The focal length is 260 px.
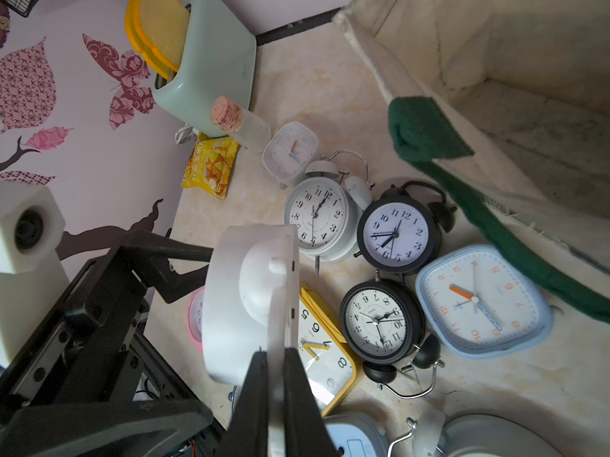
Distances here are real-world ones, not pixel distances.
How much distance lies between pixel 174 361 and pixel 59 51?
0.633m

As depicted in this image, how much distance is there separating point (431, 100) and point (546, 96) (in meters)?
0.238

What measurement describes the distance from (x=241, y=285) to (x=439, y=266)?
250mm

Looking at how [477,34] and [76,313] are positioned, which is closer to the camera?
[76,313]

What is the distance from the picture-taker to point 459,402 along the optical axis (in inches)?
11.49

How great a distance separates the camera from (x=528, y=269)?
0.205 metres

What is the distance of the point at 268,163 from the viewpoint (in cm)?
43.1

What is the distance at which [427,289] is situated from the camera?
11.69 inches

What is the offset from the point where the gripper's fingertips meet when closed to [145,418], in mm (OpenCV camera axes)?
(-63, 34, 16)

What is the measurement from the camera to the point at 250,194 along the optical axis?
50.5 centimetres

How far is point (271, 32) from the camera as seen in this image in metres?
0.561

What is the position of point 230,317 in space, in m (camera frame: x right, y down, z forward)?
(-0.033, 0.036, 0.110)

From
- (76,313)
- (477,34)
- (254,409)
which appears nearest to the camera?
(254,409)

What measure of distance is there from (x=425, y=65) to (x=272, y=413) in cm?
27.0

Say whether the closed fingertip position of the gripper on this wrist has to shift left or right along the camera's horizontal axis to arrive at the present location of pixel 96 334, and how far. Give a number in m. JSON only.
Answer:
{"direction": "left", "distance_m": 0.122}

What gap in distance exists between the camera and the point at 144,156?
0.602 meters

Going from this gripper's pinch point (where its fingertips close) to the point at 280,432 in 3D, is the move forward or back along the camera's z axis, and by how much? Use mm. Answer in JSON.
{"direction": "back", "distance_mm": 22}

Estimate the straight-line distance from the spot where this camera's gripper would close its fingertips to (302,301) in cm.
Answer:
26.4

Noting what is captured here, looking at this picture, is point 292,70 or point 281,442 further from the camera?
point 292,70

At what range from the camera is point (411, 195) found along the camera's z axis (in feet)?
1.137

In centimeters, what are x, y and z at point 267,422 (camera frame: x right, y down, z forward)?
(-1.0, 4.9, 7.0)

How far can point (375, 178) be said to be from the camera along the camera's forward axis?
0.377 metres

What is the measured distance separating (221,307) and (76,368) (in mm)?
105

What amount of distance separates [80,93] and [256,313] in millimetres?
652

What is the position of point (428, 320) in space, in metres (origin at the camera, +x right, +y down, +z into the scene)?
(0.126, 0.088, 0.285)

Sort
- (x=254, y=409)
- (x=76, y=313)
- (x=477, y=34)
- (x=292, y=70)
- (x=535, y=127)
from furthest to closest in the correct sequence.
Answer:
(x=292, y=70) → (x=535, y=127) → (x=477, y=34) → (x=76, y=313) → (x=254, y=409)

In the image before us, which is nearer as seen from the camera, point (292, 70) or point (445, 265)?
point (445, 265)
